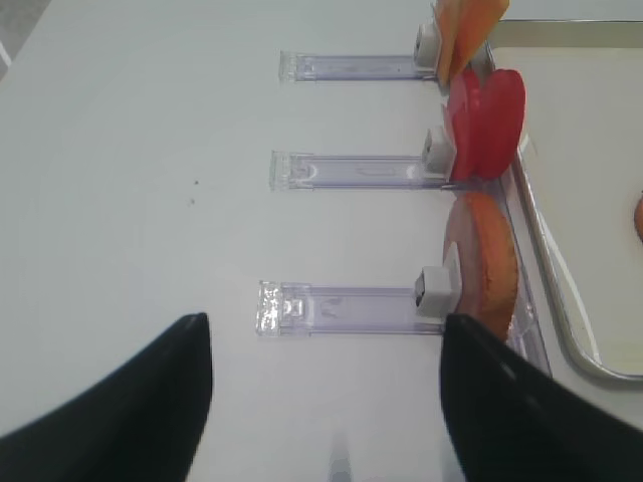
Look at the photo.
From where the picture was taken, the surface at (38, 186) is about 16 inches away.
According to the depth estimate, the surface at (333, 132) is 16 inches from the camera.
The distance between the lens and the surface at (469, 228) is 10 inches.
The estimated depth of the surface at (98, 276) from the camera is 14 inches.
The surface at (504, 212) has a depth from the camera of 13 inches.
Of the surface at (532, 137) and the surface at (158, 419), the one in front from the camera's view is the surface at (158, 419).
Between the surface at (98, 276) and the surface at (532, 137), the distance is 13 inches.
